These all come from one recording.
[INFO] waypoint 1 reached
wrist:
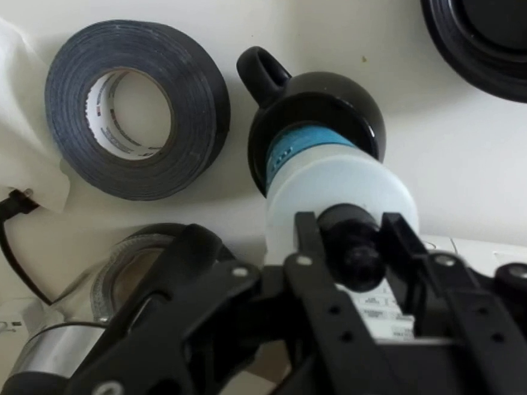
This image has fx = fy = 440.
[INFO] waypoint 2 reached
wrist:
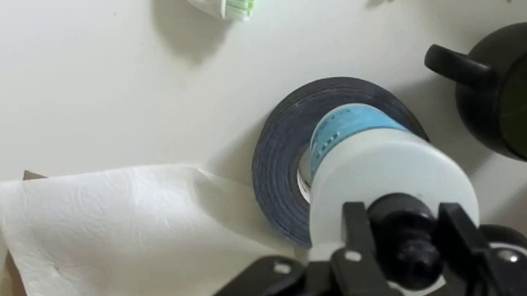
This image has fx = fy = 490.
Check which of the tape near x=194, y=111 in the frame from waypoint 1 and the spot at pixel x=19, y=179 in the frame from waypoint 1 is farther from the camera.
the spot at pixel x=19, y=179 in the frame from waypoint 1
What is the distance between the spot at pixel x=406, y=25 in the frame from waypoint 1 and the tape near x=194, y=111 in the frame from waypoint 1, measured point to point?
18.6 centimetres
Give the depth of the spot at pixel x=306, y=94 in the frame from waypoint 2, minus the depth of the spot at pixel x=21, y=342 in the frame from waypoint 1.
-14.7 centimetres
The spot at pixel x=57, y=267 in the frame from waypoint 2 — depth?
50.2 centimetres
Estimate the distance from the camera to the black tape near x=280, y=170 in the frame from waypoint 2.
41.5 centimetres
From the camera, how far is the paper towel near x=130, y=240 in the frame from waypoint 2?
46.9 centimetres
